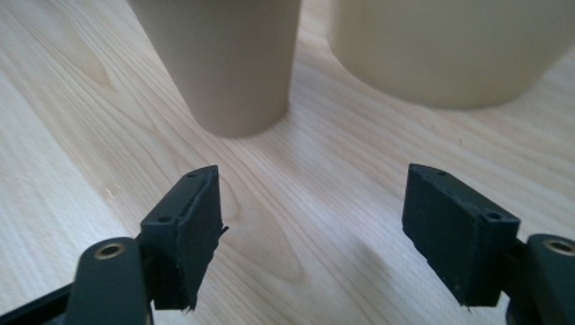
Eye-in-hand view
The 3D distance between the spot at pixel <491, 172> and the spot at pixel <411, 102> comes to 5.3 centimetres.
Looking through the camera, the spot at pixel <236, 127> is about 14.3 centimetres away.
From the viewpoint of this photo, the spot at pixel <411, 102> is 16.3 centimetres away.
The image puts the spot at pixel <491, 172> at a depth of 13.9 centimetres.
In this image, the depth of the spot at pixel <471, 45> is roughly 12.8 centimetres.
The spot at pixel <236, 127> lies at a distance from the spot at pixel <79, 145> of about 8.1 centimetres.
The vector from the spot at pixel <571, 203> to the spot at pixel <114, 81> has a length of 24.3 centimetres.
